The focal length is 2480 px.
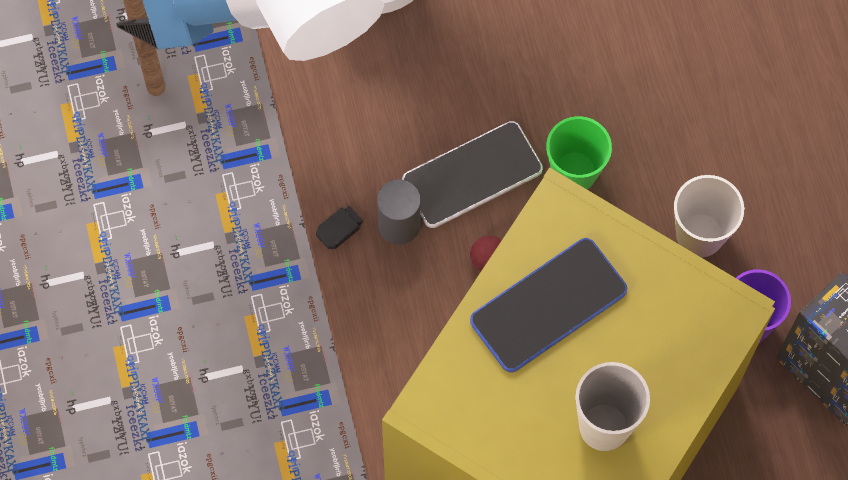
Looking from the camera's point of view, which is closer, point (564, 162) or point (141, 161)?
point (564, 162)

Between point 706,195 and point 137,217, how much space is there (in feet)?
4.087

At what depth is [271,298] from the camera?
3.580 metres

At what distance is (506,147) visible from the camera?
2654 millimetres

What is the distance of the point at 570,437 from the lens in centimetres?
226.9

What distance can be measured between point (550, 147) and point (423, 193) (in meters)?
0.147

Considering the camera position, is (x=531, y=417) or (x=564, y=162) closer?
(x=531, y=417)

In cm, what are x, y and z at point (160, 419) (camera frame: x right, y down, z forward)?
(-37.4, 25.5, 352.2)

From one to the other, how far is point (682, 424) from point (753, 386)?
325mm

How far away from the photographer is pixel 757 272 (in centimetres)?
252.7

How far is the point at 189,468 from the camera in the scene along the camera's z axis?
349.9 centimetres

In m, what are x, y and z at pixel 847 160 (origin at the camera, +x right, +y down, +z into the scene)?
(0.454, -0.085, 2.660)

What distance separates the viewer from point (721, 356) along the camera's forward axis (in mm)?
2294

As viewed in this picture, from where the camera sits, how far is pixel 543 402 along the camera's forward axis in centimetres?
227.9

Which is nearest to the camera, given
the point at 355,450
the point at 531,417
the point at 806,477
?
the point at 531,417

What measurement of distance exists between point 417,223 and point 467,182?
83 millimetres

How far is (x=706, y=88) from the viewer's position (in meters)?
2.686

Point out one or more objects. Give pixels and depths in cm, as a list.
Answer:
- cup [610,404]: 227.2 cm
